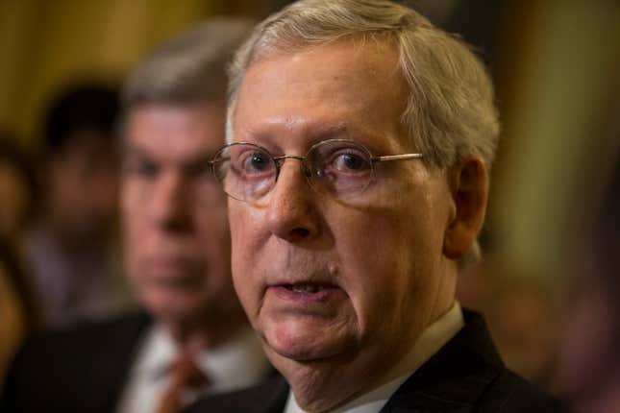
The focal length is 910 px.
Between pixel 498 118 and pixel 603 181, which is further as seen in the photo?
pixel 498 118

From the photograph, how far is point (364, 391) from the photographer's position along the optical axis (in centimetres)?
211

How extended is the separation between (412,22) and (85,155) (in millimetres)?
3713

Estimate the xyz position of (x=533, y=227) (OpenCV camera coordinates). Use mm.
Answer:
(1965, 182, 8008)

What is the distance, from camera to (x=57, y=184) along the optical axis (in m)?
5.60

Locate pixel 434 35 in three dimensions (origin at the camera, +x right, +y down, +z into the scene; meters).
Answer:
(0.30, -0.41, 2.17)

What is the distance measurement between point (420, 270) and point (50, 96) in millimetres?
6026

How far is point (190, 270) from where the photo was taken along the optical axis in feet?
11.6

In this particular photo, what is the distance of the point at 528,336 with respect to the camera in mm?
5109

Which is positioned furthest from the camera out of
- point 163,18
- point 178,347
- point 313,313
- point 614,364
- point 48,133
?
point 163,18

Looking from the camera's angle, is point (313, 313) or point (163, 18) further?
point (163, 18)

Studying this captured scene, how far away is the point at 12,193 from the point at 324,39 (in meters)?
2.84

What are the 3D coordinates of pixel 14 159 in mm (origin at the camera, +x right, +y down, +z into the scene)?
(-1484, -234, 4570)

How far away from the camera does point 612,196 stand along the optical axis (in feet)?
3.73

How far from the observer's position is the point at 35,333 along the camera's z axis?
3965 mm

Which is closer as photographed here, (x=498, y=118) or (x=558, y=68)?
(x=498, y=118)

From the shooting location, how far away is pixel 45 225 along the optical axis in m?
5.55

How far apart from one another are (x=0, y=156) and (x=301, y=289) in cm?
293

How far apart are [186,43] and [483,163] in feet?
6.12

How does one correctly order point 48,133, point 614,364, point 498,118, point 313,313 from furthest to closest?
1. point 48,133
2. point 498,118
3. point 313,313
4. point 614,364

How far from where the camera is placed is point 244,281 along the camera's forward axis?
2.16 m

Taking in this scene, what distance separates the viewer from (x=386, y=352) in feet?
6.80

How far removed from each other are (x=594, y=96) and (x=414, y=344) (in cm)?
620
